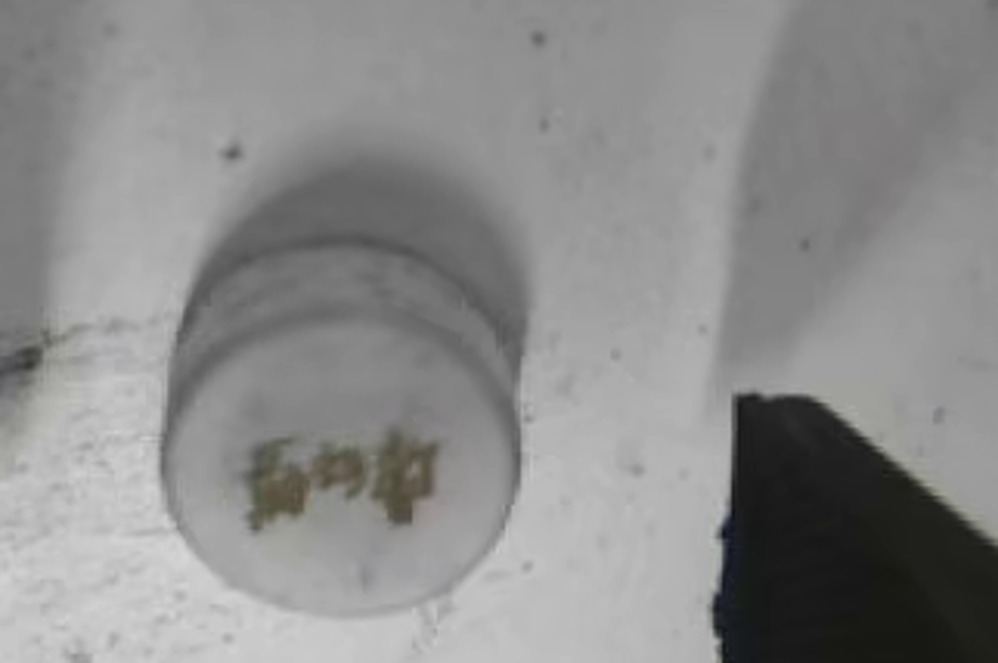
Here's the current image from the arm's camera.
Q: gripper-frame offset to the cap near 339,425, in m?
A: left by 0.001 m, up by 0.007 m, forward by 0.002 m
